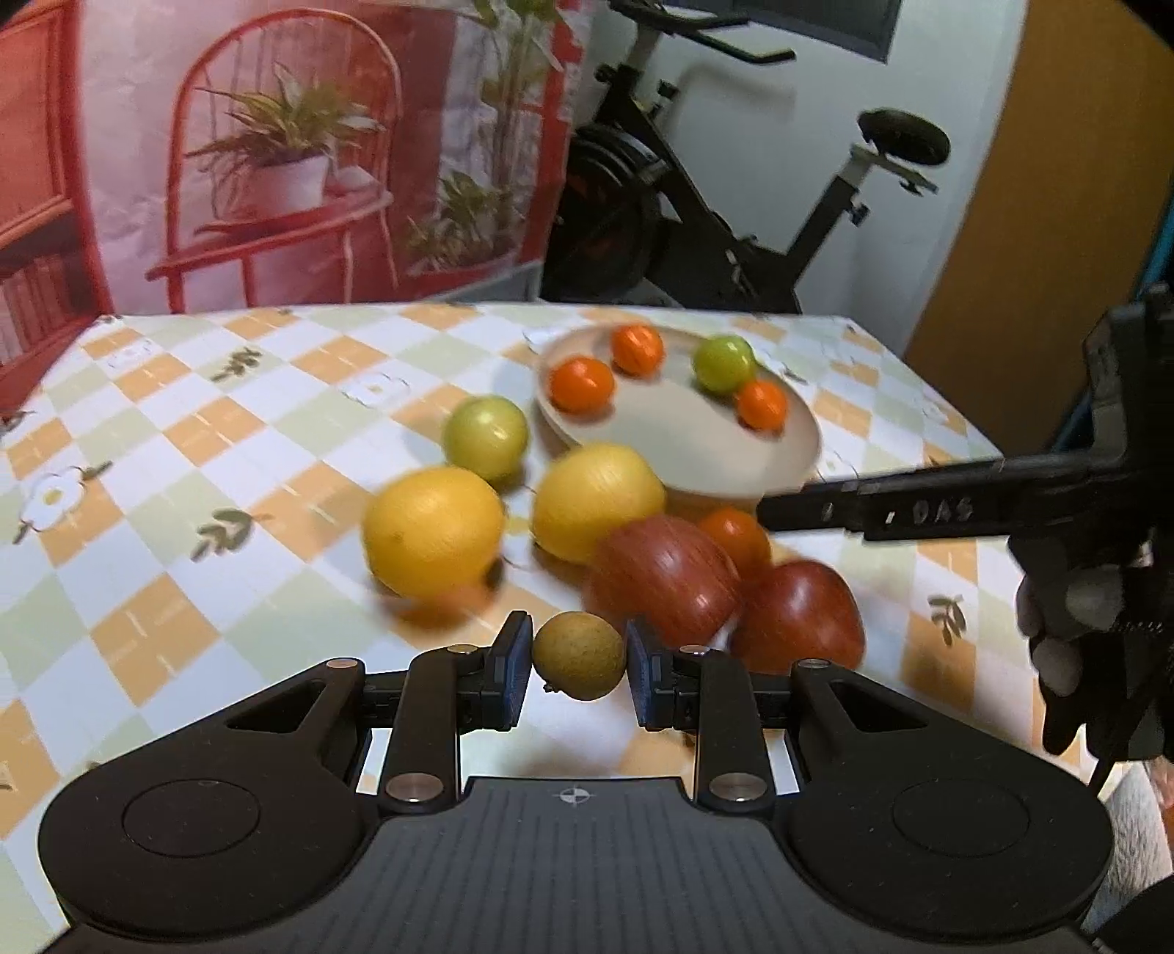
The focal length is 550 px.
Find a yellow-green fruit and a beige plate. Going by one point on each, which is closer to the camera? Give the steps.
Yellow-green fruit: at (580, 657), depth ≈ 13.7 cm
Beige plate: at (690, 435), depth ≈ 36.0 cm
Depths: 13.7 < 36.0
Answer: yellow-green fruit
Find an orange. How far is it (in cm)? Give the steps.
Position in the image: (637, 349)
Edge pixels: (612, 351), (664, 351)
Apparent size = 664 − 612 = 52 px
Actual size ≈ 3.9 cm
Distance = focal length × actual size / apparent size = 550 × 3.9 / 52 = 41.2 cm
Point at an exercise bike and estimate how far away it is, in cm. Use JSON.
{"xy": [613, 236], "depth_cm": 129.7}
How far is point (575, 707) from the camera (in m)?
0.216
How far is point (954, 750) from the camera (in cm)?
5.8
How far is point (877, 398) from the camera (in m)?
0.469
